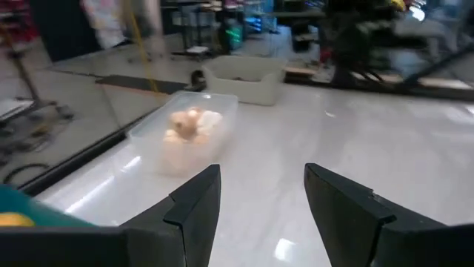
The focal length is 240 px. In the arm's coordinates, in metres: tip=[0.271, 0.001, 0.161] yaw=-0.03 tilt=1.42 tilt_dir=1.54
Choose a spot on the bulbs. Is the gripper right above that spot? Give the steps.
Bulbs: pixel (195, 122)
Going straight down, the gripper lands: below the picture
Error right in the picture ≈ -0.089 m
Error up in the picture ≈ 0.313 m
Picture right, in the arm's axes = (cos(yaw), sin(yaw)) = (cos(-0.03), sin(-0.03)) = (1.000, -0.030)
Picture up, in the arm's axes = (-sin(yaw), cos(yaw)) = (0.030, 1.000)
Move = error right × picture right + error up × picture up = -0.089 × (1.000, -0.030) + 0.313 × (0.030, 1.000) = (-0.080, 0.316) m
Target = tip + move = (0.271, 0.001) + (-0.080, 0.316) = (0.191, 0.317) m
Distance to move = √((-0.080)² + 0.316²) = 0.326 m
Lined up (within 0.02 m)? 0.326 ≥ 0.02, so no
